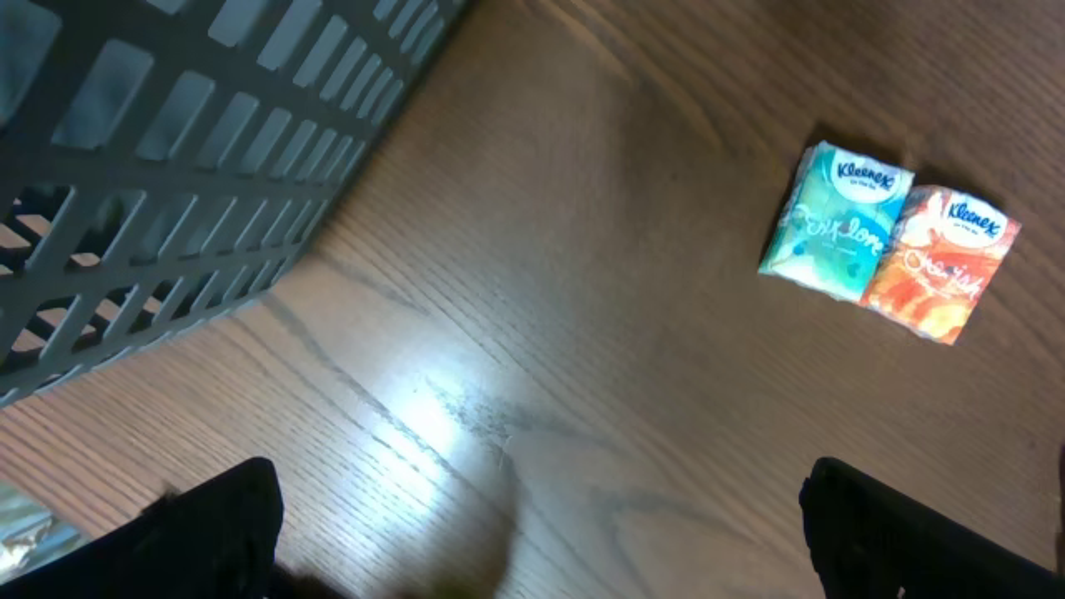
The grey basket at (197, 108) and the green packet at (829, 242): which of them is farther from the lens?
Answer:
the green packet
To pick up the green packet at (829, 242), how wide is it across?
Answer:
5.4 cm
